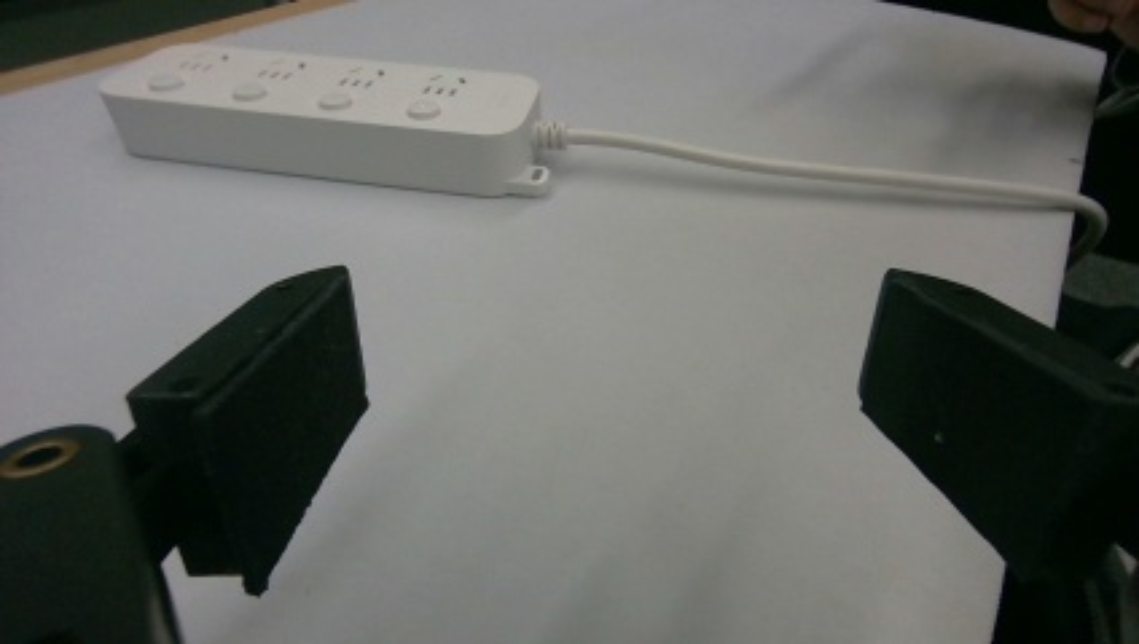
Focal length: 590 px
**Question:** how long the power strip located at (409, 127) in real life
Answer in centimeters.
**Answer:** I'd say 19.9 cm.

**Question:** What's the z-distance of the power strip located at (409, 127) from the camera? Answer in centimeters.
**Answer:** The depth is 25.1 cm.

